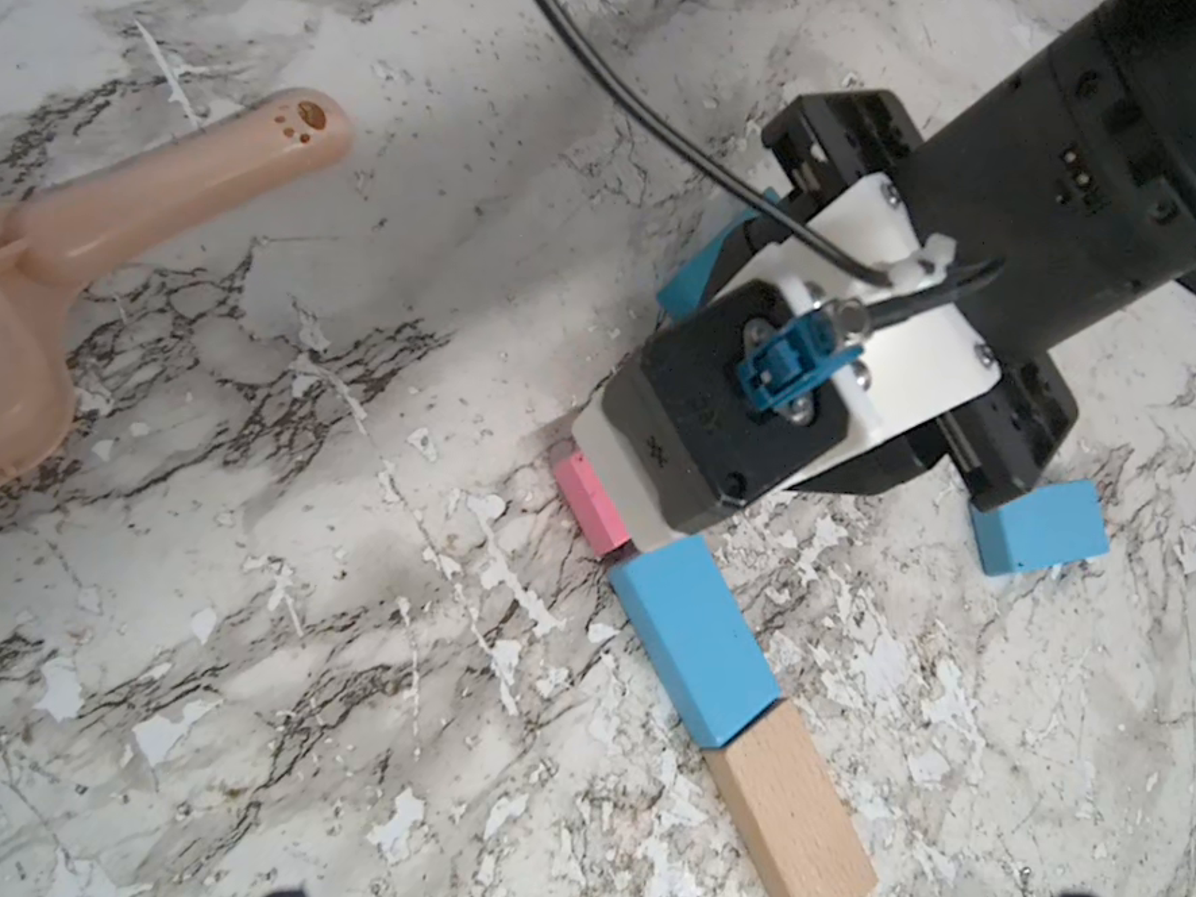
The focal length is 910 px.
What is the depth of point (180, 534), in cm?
23.0
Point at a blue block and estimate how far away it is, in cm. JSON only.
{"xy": [699, 642], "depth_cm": 27.0}
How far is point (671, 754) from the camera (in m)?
0.274
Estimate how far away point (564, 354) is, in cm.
29.1
